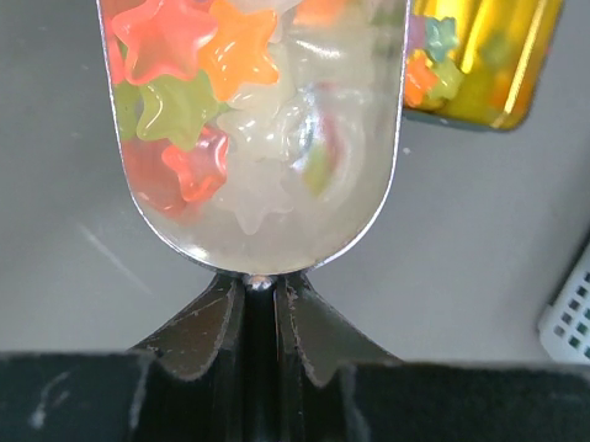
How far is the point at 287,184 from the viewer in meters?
0.102

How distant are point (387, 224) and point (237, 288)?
174mm

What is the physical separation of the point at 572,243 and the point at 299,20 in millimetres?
325

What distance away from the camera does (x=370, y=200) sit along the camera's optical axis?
10.6cm

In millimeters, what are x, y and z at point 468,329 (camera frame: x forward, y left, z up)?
(334, -117, -73)

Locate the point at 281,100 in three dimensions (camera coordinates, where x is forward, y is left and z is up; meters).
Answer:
(0.096, 0.003, 0.024)

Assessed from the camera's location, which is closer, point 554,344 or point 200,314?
point 200,314

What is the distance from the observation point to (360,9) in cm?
9.3

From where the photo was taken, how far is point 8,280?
7.72 inches

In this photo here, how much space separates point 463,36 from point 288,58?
176mm

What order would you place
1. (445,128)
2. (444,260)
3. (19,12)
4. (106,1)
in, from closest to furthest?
1. (106,1)
2. (19,12)
3. (445,128)
4. (444,260)

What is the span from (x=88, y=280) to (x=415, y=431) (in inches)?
8.04

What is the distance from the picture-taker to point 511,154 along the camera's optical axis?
291 mm

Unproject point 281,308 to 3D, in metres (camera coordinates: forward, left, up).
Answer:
(0.098, 0.003, -0.018)

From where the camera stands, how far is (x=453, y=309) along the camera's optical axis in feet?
1.050

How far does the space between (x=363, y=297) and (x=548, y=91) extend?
163mm

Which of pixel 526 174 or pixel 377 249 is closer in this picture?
pixel 377 249

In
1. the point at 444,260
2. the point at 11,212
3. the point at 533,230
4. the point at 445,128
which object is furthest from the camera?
the point at 533,230

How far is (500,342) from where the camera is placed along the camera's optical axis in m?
0.354

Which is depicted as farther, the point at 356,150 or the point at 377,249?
the point at 377,249

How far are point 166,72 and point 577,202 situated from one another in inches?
12.78

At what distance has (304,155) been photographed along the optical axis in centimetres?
10.1

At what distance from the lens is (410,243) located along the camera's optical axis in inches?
11.12
